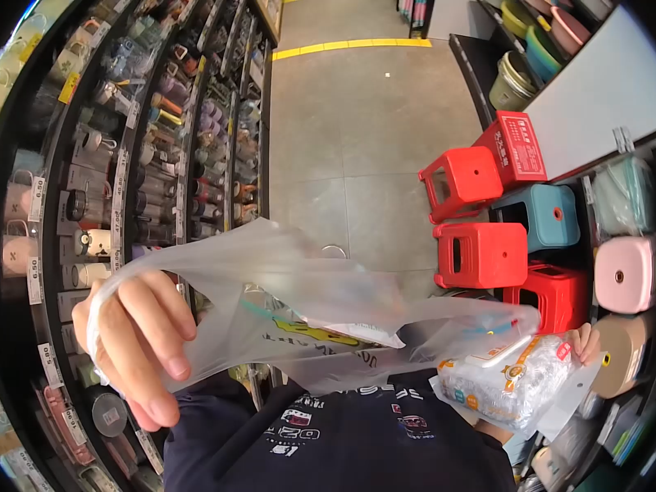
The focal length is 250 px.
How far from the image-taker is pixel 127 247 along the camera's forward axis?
51.5 centimetres

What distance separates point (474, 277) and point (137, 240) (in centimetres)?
125.4

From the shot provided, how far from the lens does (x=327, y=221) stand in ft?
5.19

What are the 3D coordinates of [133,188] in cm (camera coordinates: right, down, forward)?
(-54.2, -16.7, 53.4)

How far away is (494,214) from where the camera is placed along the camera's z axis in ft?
4.49

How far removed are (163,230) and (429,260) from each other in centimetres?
144.9

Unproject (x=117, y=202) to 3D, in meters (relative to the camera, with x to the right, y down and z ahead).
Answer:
(-0.543, -0.119, 0.474)

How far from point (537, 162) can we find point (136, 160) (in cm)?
164.2

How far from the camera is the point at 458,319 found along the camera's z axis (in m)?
0.32

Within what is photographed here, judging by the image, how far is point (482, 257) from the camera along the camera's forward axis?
901mm

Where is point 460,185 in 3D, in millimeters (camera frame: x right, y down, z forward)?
(648, -299, 1086)

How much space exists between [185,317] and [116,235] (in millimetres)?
599

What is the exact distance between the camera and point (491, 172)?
104.3 centimetres

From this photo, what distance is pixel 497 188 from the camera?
1.05 meters

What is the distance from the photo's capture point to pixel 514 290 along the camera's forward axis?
1079 mm

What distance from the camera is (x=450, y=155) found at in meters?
1.07
